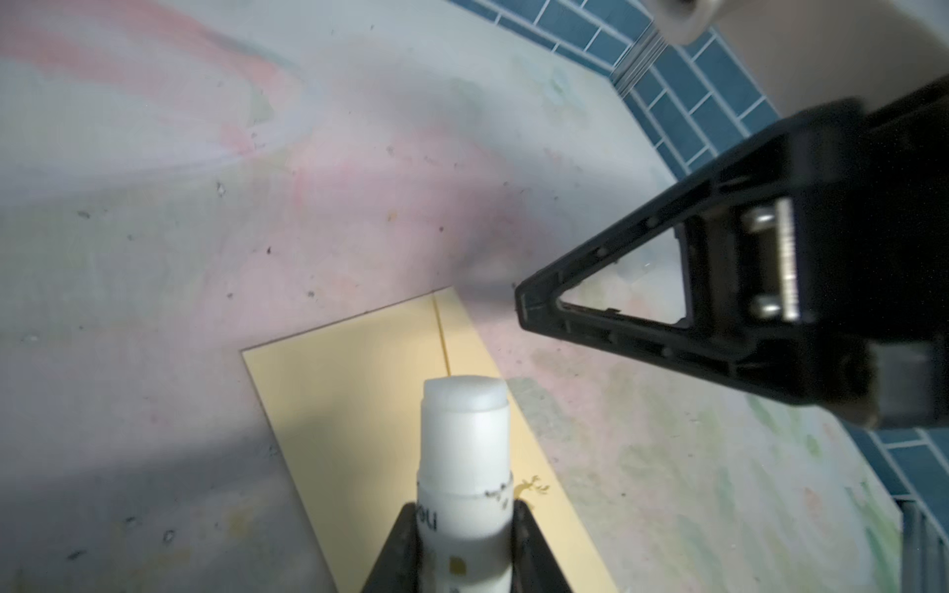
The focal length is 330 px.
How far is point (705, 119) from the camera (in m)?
0.538
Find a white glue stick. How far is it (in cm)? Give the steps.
Pixel: (462, 536)
Endpoints: (417, 484), (512, 484)
Span in the image = 512 - 417 = 95 px
True span ≈ 2.2 cm
Distance from the camera = focal length · true span / span in the image = 330 · 2.2 / 95 = 7.6 cm
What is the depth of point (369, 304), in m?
0.169
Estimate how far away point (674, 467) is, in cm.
23.1
